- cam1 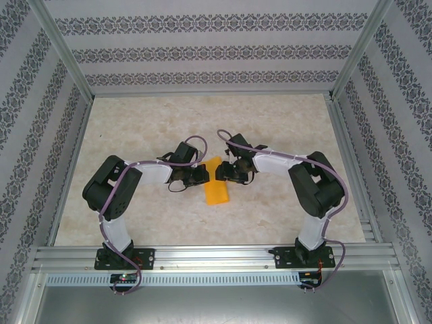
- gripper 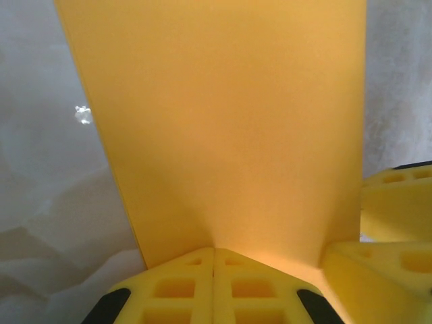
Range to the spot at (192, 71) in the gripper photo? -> About 7.3 cm.
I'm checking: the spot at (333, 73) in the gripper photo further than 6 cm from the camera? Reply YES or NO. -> YES.
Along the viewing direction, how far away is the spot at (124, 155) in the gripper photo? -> About 6.8 cm.
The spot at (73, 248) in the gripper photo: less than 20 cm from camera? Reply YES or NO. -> YES.
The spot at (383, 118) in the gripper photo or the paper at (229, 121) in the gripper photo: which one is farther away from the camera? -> The spot at (383, 118) in the gripper photo.
